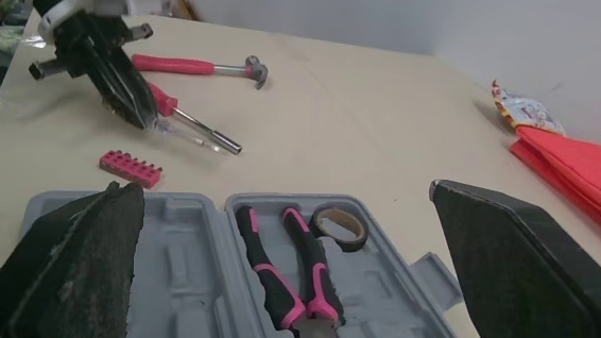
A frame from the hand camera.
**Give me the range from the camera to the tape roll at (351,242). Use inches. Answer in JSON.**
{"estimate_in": 12.0}

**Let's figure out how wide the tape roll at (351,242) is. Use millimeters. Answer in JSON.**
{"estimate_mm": 42}

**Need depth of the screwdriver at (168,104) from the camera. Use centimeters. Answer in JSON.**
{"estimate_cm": 40.7}

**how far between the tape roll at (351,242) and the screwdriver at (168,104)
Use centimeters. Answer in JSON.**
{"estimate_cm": 21.9}

